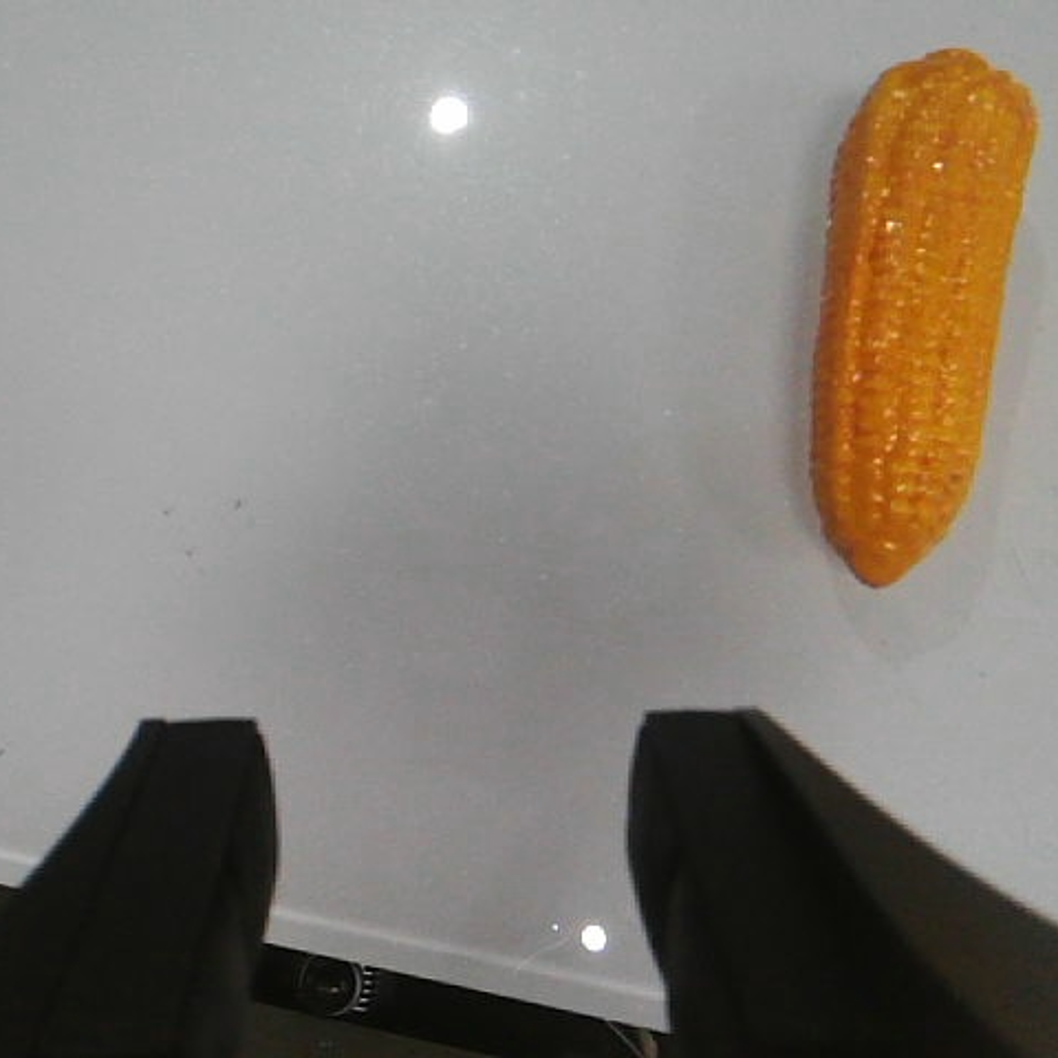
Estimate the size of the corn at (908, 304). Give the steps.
Physical size ≈ 13.4 cm
Edges: (860, 578), (953, 49)
Apparent size = sqrt((953 - 860)^2 + (578 - 49)^2) = 537 px
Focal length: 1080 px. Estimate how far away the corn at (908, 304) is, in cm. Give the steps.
Distance = focal length * physical size / apparent size = 1080 * 13.4 / 537 = 26.9 cm
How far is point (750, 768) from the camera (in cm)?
10.1
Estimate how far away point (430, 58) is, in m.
0.346
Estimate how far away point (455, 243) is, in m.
0.332
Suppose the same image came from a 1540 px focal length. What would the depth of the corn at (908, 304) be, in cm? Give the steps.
Distance = focal length * physical size / apparent size = 1540 * 13.4 / 537 = 38.4 cm
